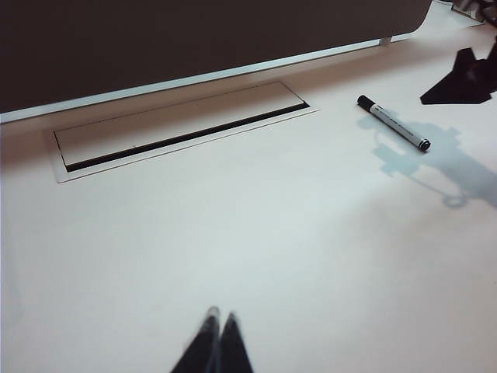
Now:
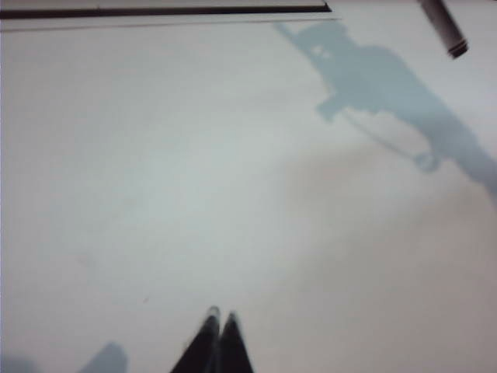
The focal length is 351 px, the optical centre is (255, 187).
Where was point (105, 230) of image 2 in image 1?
[161, 310]
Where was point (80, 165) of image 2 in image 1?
[137, 265]
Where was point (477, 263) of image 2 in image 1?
[471, 287]
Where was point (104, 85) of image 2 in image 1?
[146, 202]
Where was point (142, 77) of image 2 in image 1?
[172, 190]
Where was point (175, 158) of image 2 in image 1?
[205, 246]
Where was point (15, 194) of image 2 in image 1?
[96, 295]
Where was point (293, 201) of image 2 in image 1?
[302, 262]
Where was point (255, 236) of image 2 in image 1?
[276, 295]
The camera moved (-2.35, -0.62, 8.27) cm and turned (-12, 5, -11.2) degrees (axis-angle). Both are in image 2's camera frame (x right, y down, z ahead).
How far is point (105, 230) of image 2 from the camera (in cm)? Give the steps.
Same point in image 1: (161, 310)
Lens distortion: small
With the camera's turn undone = (161, 310) rotated by (12, -5, 11.2) degrees = (117, 212)
Disparity in y = 212 - 230 = -18 px
Pixels from centre = 212 - 187 = 25 px
Depth = (focal length · move down - pixels from centre · move ahead) / disparity = (351 · (-0.62) - 25 · 8.27) / (-18) = (-217.62 - 206.75) / (-18) = -424.37 / (-18) = 23.6 cm
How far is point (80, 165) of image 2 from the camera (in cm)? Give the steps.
Same point in image 1: (137, 265)
Lens distortion: small
With the camera's turn undone = (137, 265) rotated by (12, -5, 11.2) degrees = (98, 164)
Disparity in x = 98 - 80 = 18 px
Pixels from centre = 98 - 255 = -157 px
Depth = (focal length · move right - pixels from centre · move ahead) / disparity = (351 · (-2.35) - (-157) · 8.27) / 18 = (-824.85 - (-1298.39)) / 18 = 473.54 / 18 = 26.3 cm
